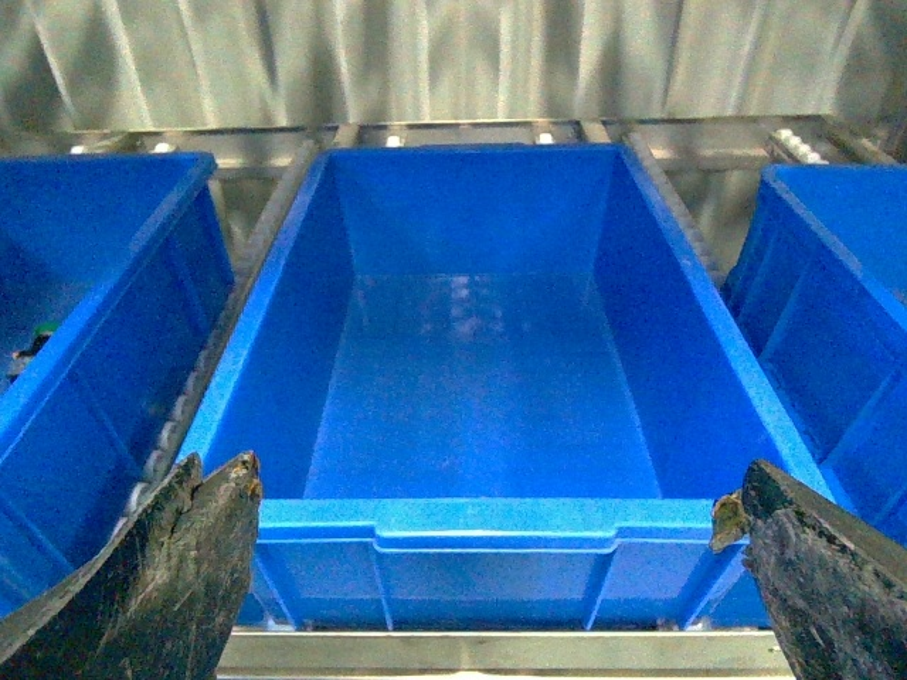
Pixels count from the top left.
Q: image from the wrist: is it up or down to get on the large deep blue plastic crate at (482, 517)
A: Down.
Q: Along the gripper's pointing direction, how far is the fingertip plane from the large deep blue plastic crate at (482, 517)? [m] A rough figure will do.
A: 0.13 m.
